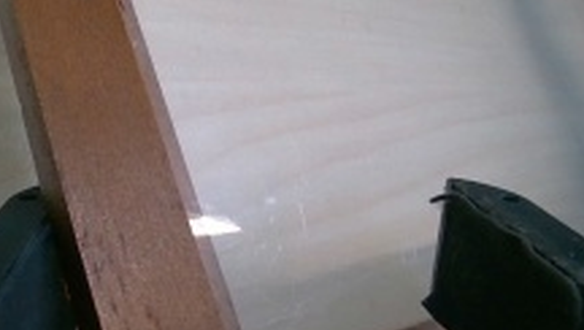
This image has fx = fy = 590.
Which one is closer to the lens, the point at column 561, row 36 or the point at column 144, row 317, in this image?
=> the point at column 144, row 317
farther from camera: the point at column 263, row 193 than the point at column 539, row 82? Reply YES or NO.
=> NO
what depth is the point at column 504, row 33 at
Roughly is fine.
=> 267 mm
